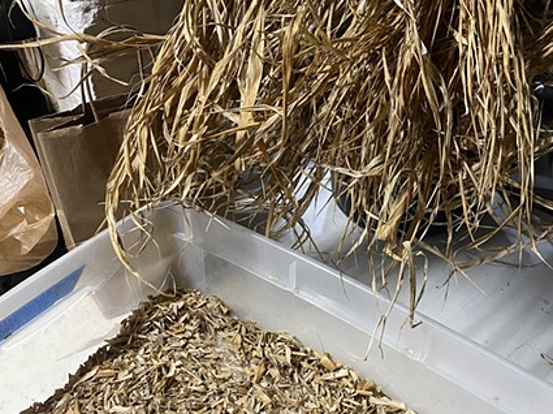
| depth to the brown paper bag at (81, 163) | 1.68 m. |
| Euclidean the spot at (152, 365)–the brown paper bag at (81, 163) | 0.34 m. |
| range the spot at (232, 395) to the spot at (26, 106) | 0.62 m. |
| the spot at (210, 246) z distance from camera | 1.82 m. |
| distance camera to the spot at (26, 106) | 1.87 m. |
